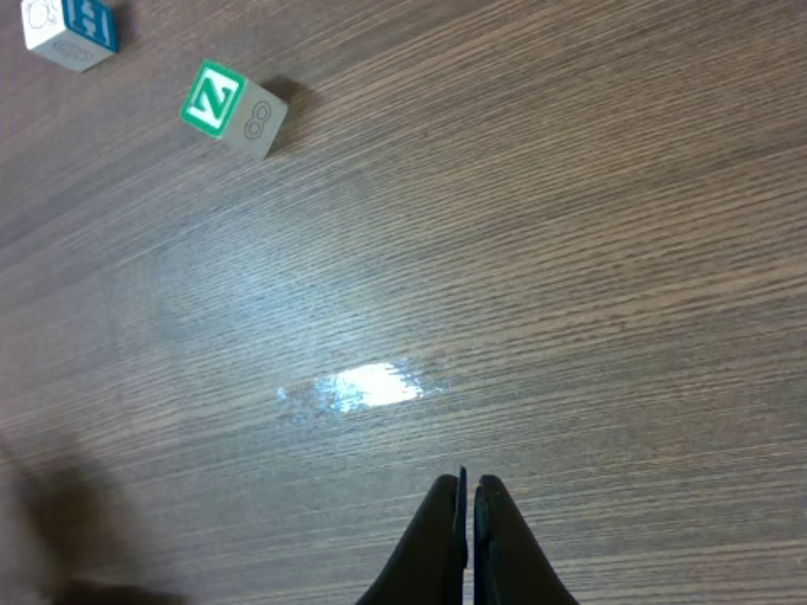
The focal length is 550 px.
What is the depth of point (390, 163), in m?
0.249
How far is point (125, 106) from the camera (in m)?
0.308
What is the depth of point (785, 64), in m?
0.202
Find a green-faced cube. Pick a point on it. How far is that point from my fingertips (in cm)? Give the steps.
Where the fingertips would meet: pixel (467, 501), depth ≈ 9.5 cm
Green-faced cube: pixel (232, 110), depth ≈ 24.8 cm
Ahead = object depth - fingertip depth = 24.8 - 9.5 = 15.3 cm
Right of the fingertips ≈ -10.8 cm
Down from the fingertips ≈ -12.2 cm
Distance = √(ahead² + right² + down²) = √(15.3² + (-10.8)² + (-12.2)²) = 22.4 cm
